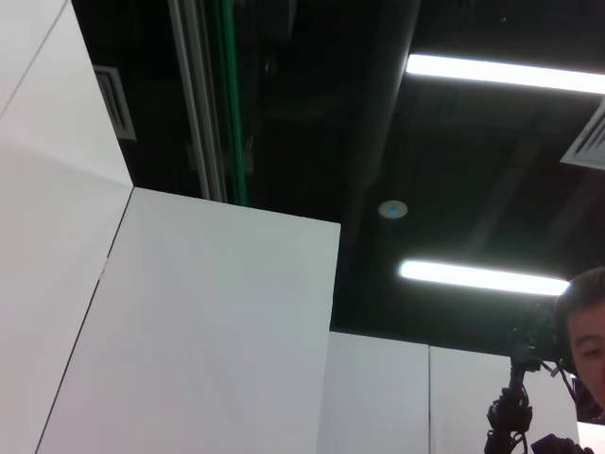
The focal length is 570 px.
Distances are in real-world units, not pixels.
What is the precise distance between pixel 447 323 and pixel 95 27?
3.38 m

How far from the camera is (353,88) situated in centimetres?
285.4

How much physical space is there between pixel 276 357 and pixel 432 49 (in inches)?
87.50

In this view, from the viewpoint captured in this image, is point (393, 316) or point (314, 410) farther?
point (393, 316)

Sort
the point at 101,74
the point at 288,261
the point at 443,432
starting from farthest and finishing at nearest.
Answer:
the point at 101,74 → the point at 443,432 → the point at 288,261

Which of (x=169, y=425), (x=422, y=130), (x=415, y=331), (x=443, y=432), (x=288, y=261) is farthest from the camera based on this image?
(x=415, y=331)

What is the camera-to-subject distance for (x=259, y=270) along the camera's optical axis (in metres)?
1.00

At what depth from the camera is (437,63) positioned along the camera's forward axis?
106.06 inches

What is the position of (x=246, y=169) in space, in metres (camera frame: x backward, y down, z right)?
(-3.082, -0.321, -0.268)

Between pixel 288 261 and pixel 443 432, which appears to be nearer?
pixel 288 261

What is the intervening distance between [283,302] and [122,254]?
0.935 feet

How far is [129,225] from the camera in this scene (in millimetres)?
1016

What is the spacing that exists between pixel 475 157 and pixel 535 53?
2.802 feet

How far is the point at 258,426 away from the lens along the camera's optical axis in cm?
85.7

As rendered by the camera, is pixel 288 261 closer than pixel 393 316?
Yes

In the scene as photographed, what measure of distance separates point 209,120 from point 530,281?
2948 millimetres

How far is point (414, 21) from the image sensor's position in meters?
2.44

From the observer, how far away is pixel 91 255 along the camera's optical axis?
0.91 m

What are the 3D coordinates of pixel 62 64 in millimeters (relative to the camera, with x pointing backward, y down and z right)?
(-760, -216, -305)

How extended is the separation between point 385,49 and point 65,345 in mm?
2083

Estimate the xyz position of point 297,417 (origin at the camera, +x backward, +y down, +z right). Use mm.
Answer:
(-871, 283, 1)

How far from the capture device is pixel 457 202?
389.4 cm

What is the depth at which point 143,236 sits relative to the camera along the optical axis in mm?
1008
